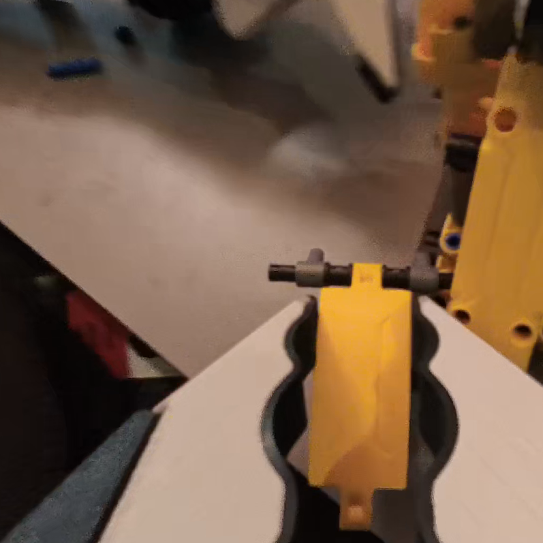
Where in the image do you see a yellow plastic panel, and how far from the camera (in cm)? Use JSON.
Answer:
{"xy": [358, 404], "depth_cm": 12.8}

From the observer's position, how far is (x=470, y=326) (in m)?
0.133

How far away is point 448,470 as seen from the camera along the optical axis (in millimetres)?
76

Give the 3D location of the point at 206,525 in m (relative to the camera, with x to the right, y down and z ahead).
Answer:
(-0.009, 0.035, 0.073)

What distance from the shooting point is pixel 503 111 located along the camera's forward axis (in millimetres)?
127

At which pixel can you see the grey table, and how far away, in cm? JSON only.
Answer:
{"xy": [84, 156], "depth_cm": 26.5}

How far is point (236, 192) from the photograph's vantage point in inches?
9.24

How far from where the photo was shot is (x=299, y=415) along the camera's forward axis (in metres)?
0.107

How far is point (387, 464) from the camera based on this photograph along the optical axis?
123 millimetres

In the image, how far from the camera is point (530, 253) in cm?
12.5

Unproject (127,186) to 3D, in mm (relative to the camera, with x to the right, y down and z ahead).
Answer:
(-57, -32, 250)

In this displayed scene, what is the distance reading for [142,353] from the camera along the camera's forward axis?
1.137 ft

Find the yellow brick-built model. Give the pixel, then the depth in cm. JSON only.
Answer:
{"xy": [530, 198], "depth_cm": 12.4}
